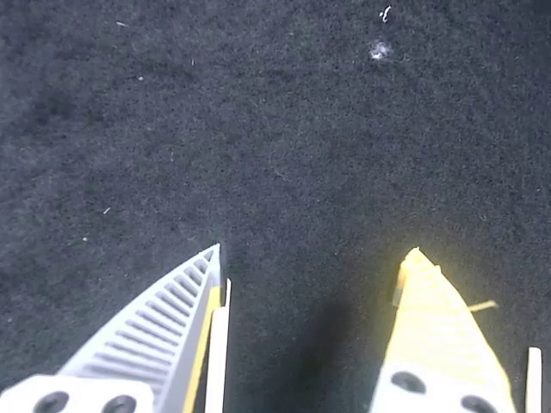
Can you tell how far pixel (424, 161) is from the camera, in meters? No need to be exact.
roughly 0.17 m
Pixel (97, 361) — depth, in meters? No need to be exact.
roughly 0.08 m
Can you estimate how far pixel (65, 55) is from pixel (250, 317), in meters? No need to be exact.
roughly 0.11 m
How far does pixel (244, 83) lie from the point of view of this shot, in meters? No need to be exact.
roughly 0.15 m
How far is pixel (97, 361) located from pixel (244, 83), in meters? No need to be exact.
roughly 0.11 m
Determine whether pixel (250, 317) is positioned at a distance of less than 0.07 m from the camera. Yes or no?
no
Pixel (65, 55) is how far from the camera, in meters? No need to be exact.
roughly 0.13 m
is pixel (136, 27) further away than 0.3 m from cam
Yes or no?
no
